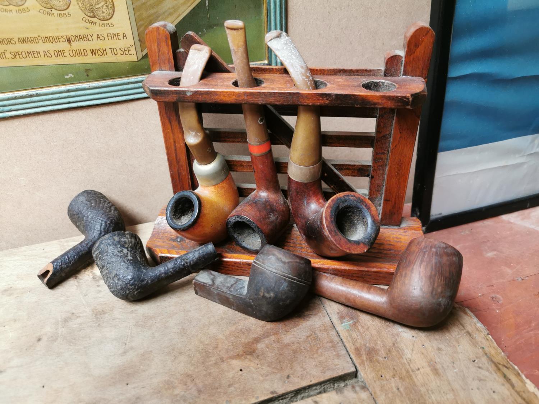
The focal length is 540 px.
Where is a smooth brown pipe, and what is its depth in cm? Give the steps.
Position in the image: (268, 191)
Edges: (241, 21), (263, 244)
Size in pixels = sqrt((263 - 241)**2 + (244 - 21)**2) = 224 px
Real size ~ 14.8 cm
Depth = focal length * real size / size in pixels = 540 * 14.8 / 224 = 35.7 cm
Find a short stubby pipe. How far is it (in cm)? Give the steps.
Position in the image: (406, 287)
Edges: (317, 294), (461, 274)
Size in pixels = sqrt((461 - 317)**2 + (294 - 274)**2) = 145 px
Real size ~ 8.6 cm
Depth = focal length * real size / size in pixels = 540 * 8.6 / 145 = 32.0 cm
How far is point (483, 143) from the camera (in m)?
0.448
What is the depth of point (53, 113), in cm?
39.6
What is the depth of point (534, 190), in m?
0.491
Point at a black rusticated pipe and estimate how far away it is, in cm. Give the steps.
Position in the image: (137, 267)
Edges: (96, 264), (214, 260)
Size in pixels = sqrt((214 - 96)**2 + (264 - 260)**2) = 118 px
Real size ~ 7.8 cm
Depth = focal length * real size / size in pixels = 540 * 7.8 / 118 = 35.7 cm
